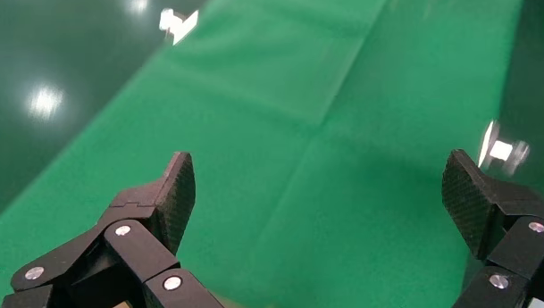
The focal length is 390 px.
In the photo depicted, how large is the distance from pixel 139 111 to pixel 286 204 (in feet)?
0.945

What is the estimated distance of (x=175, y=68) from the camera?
0.697 m

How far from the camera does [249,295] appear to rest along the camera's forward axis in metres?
0.492

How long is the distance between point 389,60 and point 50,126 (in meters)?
0.594

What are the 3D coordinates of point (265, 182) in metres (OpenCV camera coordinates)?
(-0.008, 0.042, 0.575)

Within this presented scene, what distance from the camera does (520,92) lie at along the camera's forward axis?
0.715m

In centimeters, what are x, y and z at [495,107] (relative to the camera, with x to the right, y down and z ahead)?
(39.8, -8.3, 66.6)

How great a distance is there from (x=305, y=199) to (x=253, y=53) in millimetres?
311

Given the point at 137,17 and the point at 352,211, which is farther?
the point at 137,17

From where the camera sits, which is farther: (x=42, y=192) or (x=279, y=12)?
(x=279, y=12)

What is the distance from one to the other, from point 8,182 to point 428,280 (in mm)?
597

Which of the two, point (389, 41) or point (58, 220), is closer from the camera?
point (58, 220)

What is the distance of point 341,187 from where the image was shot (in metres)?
0.574

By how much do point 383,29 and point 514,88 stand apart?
277mm

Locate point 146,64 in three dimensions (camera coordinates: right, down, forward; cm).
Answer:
(-22.3, -16.1, 70.4)

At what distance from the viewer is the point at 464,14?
2.614 feet

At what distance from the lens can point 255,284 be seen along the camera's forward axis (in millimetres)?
499

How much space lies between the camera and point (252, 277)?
50.3 centimetres

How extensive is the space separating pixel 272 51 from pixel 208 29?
0.137 meters

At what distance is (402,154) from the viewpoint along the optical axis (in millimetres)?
609

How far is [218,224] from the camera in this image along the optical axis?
53.9cm
